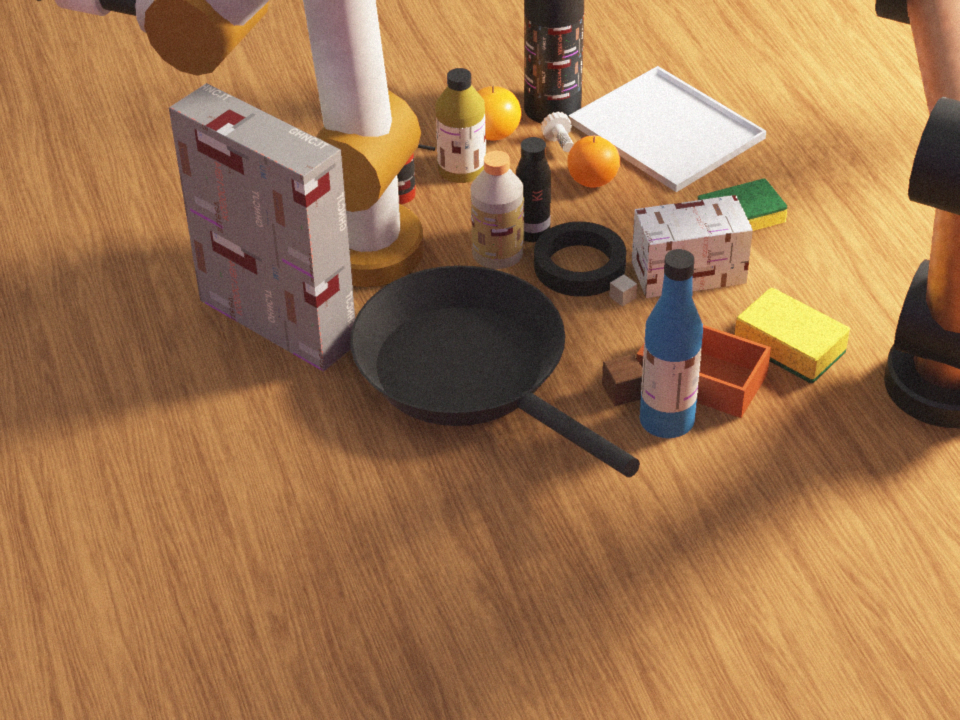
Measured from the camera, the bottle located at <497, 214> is 214 cm away.
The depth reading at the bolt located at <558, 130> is 235 cm.
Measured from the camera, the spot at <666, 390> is 194 cm away.
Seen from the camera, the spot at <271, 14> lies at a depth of 260 cm.
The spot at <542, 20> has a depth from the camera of 229 cm.
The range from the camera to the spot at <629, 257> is 221 cm.
